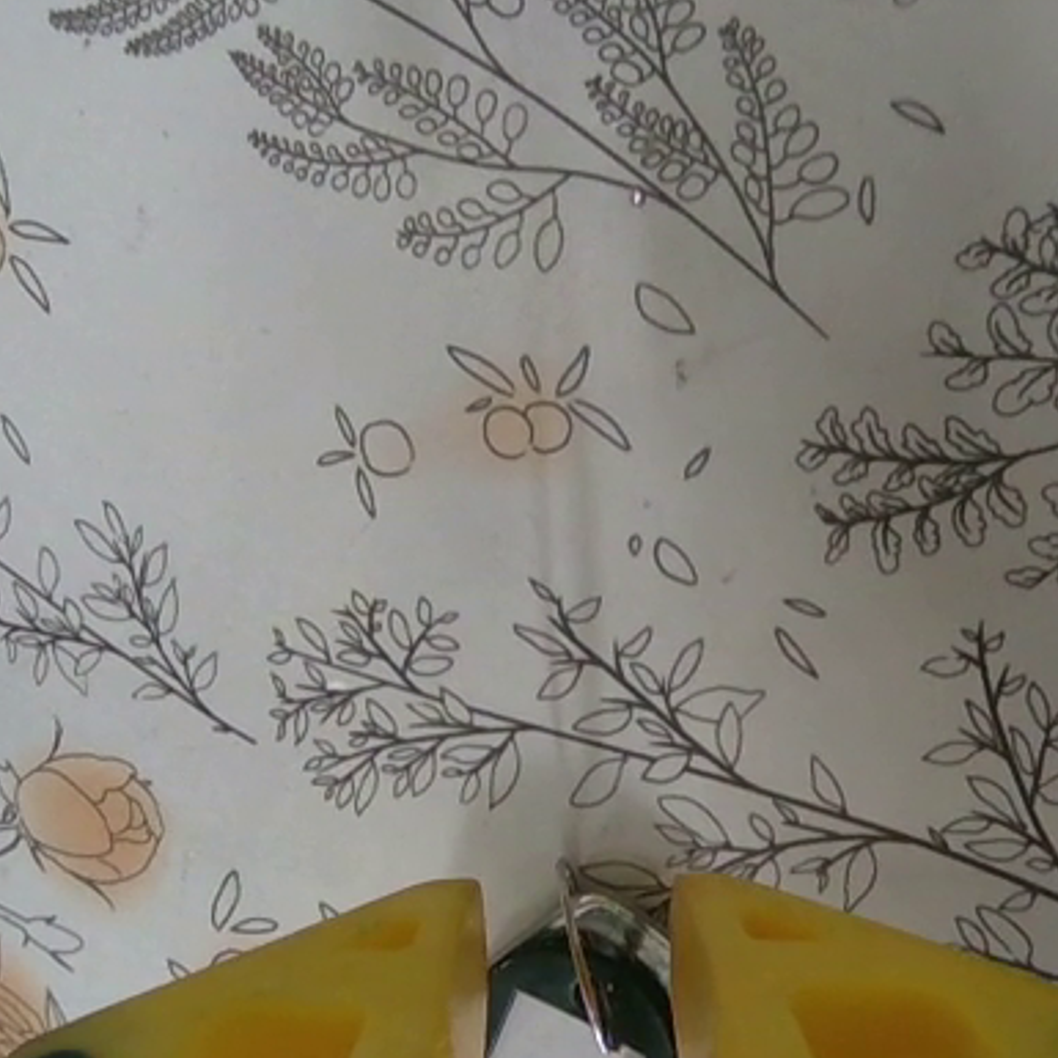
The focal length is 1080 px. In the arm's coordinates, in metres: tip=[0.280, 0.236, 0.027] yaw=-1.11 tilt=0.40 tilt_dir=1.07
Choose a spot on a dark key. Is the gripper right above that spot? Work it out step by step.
Dark key: at (572, 1031)
Spot straight below the gripper: (612, 858)
Offset right in the picture ≈ -0.004 m
Offset up in the picture ≈ -0.020 m
Picture right, in the arm's axes = (cos(yaw), sin(yaw)) = (cos(-1.11), sin(-1.11)) = (0.445, -0.896)
Picture up, in the arm's axes = (-sin(yaw), cos(yaw)) = (0.896, 0.445)
Move = offset right × picture right + offset up × picture up = -0.004 × (0.445, -0.896) + (-0.020) × (0.896, 0.445) = (-0.020, -0.005) m
Target = tip + move = (0.280, 0.236) + (-0.020, -0.005) = (0.260, 0.231) m
Length of the move = √((-0.020)² + (-0.005)²) = 0.021 m
Lined up (within 0.02 m)? 0.021 ≥ 0.02, so no
